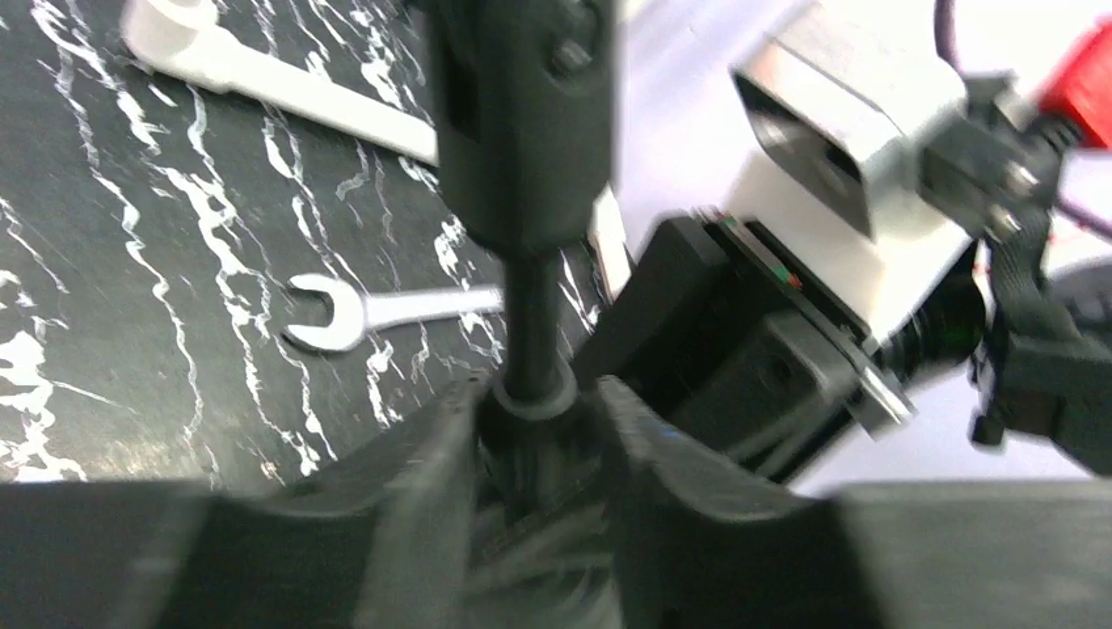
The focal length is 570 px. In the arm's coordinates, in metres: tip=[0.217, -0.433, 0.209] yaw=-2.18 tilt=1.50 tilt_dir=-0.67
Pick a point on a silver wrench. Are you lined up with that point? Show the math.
Silver wrench: pixel (365, 313)
Spot straight below the gripper: (263, 524)
Offset right in the picture ~ 0.021 m
Offset up in the picture ~ 0.125 m
Picture right, in the arm's axes = (cos(yaw), sin(yaw)) = (cos(-2.18), sin(-2.18)) = (-0.572, -0.820)
Picture up, in the arm's axes = (-sin(yaw), cos(yaw)) = (0.820, -0.572)
Move = offset right * picture right + offset up * picture up = 0.021 * (-0.572, -0.820) + 0.125 * (0.820, -0.572) = (0.090, -0.089) m
Target = tip + move = (0.217, -0.433) + (0.090, -0.089) = (0.307, -0.522) m
Distance to move = sqrt(0.090**2 + (-0.089)**2) = 0.127 m
Lined up (within 0.02 m)? 0.127 >= 0.02, so no
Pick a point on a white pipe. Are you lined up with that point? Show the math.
White pipe: pixel (175, 38)
Spot straight below the gripper: (263, 524)
Offset right in the picture ~ -0.122 m
Offset up in the picture ~ 0.216 m
Picture right, in the arm's axes = (cos(yaw), sin(yaw)) = (cos(-2.18), sin(-2.18)) = (-0.572, -0.820)
Picture up, in the arm's axes = (-sin(yaw), cos(yaw)) = (0.820, -0.572)
Move = offset right * picture right + offset up * picture up = -0.122 * (-0.572, -0.820) + 0.216 * (0.820, -0.572) = (0.247, -0.024) m
Target = tip + move = (0.217, -0.433) + (0.247, -0.024) = (0.464, -0.457) m
Distance to move = sqrt(0.247**2 + (-0.024)**2) = 0.248 m
Lined up (within 0.02 m)? 0.248 >= 0.02, so no
